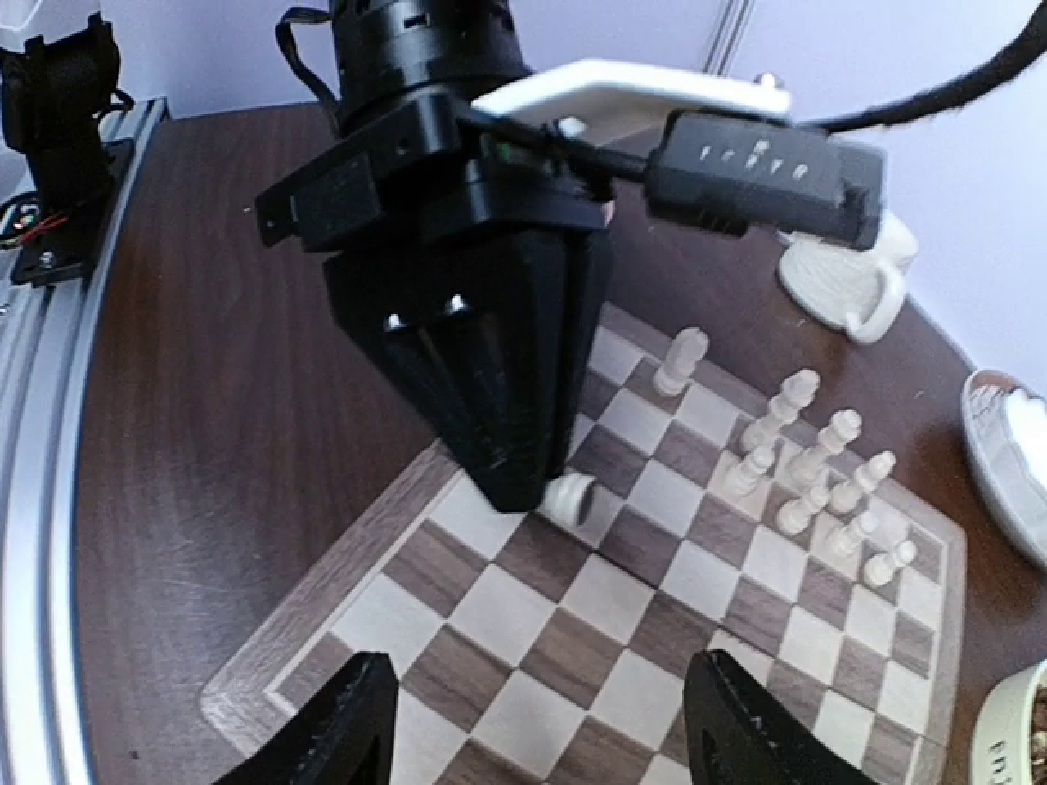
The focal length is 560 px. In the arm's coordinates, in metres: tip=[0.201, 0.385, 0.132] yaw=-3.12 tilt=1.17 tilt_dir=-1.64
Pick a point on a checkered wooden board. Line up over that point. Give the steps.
Checkered wooden board: pixel (540, 641)
Where the gripper would land: (480, 741)
Error right in the picture ≈ 0.020 m
Error up in the picture ≈ 0.039 m
Picture right, in the arm's axes = (cos(yaw), sin(yaw)) = (cos(-3.12), sin(-3.12)) = (-1.000, -0.022)
Picture up, in the arm's axes = (-sin(yaw), cos(yaw)) = (0.022, -1.000)
Move = error right × picture right + error up × picture up = 0.020 × (-1.000, -0.022) + 0.039 × (0.022, -1.000) = (-0.019, -0.039) m
Target = tip + move = (0.201, 0.385) + (-0.019, -0.039) = (0.182, 0.346) m
Length of the move = √((-0.019)² + (-0.039)²) = 0.043 m
Lined up before the move (within 0.02 m)? 0.043 ≥ 0.02, so no
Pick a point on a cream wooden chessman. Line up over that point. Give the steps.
Cream wooden chessman: pixel (797, 393)
Where the gripper would land: (480, 741)
Error right in the picture ≈ 0.132 m
Error up in the picture ≈ 0.137 m
Picture right, in the arm's axes = (cos(yaw), sin(yaw)) = (cos(-3.12), sin(-3.12)) = (-1.000, -0.022)
Picture up, in the arm's axes = (-sin(yaw), cos(yaw)) = (0.022, -1.000)
Move = error right × picture right + error up × picture up = 0.132 × (-1.000, -0.022) + 0.137 × (0.022, -1.000) = (-0.129, -0.140) m
Target = tip + move = (0.201, 0.385) + (-0.129, -0.140) = (0.072, 0.245) m
Length of the move = √((-0.129)² + (-0.140)²) = 0.190 m
Lined up before the move (within 0.02 m)? 0.190 ≥ 0.02, so no
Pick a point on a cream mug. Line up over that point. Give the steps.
Cream mug: pixel (853, 290)
Where the gripper would land: (480, 741)
Error right in the picture ≈ 0.267 m
Error up in the picture ≈ 0.291 m
Picture right, in the arm's axes = (cos(yaw), sin(yaw)) = (cos(-3.12), sin(-3.12)) = (-1.000, -0.022)
Picture up, in the arm's axes = (-sin(yaw), cos(yaw)) = (0.022, -1.000)
Move = error right × picture right + error up × picture up = 0.267 × (-1.000, -0.022) + 0.291 × (0.022, -1.000) = (-0.261, -0.297) m
Target = tip + move = (0.201, 0.385) + (-0.261, -0.297) = (-0.060, 0.088) m
Length of the move = √((-0.261)² + (-0.297)²) = 0.395 m
Lined up before the move (within 0.02 m)? 0.395 ≥ 0.02, so no
